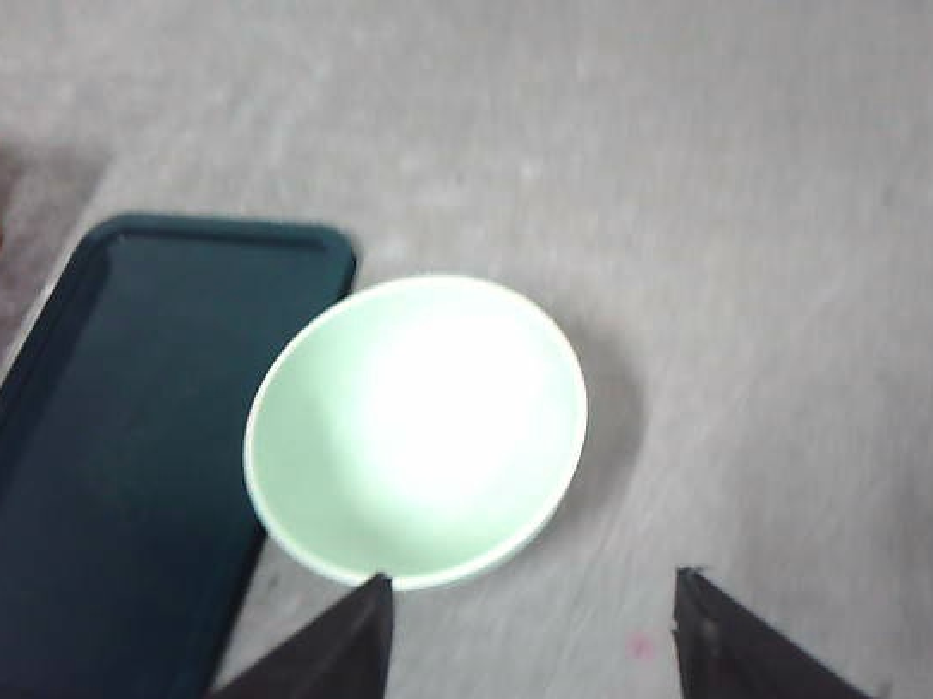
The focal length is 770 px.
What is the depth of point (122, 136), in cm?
48.9
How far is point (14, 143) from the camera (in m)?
0.499
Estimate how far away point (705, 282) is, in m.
0.384
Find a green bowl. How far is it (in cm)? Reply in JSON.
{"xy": [414, 437], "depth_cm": 36.6}
